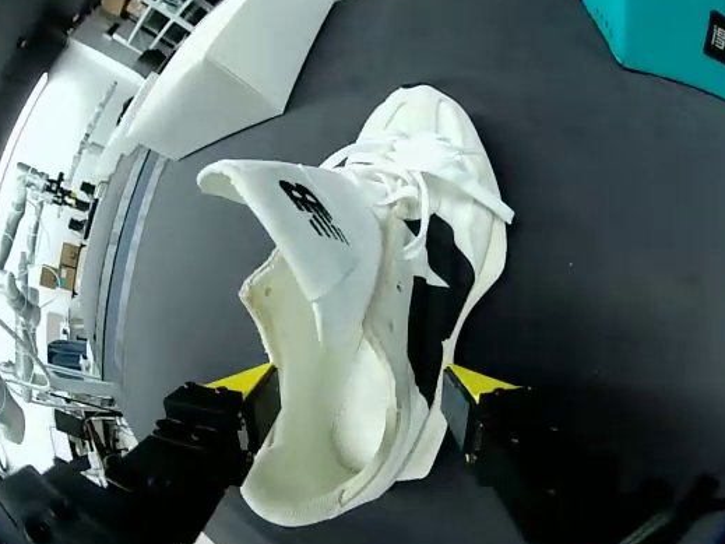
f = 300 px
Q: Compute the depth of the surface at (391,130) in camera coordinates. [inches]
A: 6 in
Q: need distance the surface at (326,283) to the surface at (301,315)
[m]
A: 0.06 m
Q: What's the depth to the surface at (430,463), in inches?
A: 6 in
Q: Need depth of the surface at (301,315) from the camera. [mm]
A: 136 mm
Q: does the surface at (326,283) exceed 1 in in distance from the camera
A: yes
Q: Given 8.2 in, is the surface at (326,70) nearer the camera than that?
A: no
